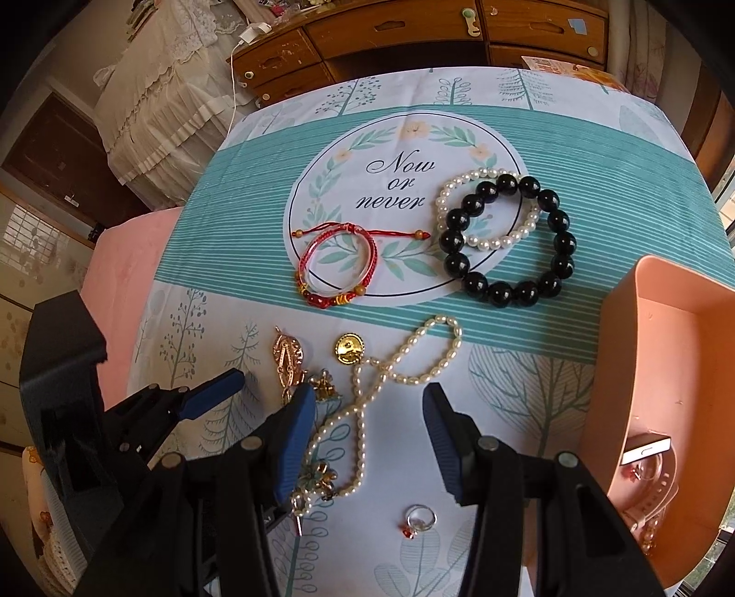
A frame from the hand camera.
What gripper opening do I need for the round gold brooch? 20 mm.
